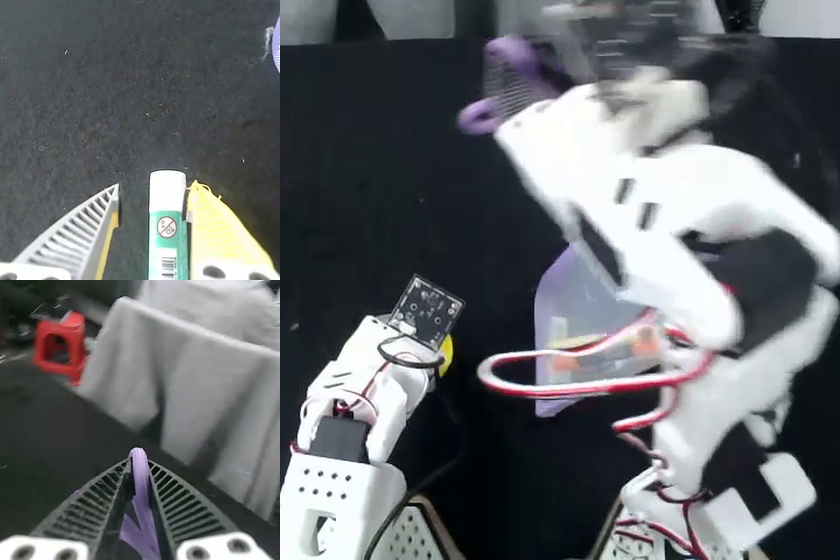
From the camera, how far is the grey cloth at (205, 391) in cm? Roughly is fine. 65 cm
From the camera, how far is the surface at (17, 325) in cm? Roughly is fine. 206 cm
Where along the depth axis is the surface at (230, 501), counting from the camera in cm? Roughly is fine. 51 cm
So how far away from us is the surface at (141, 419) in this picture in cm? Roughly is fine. 75 cm
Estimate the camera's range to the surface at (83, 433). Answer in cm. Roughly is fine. 58 cm
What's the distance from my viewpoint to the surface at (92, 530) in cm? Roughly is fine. 9 cm
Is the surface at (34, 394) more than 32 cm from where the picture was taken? Yes
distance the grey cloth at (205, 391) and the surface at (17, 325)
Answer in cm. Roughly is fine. 190 cm
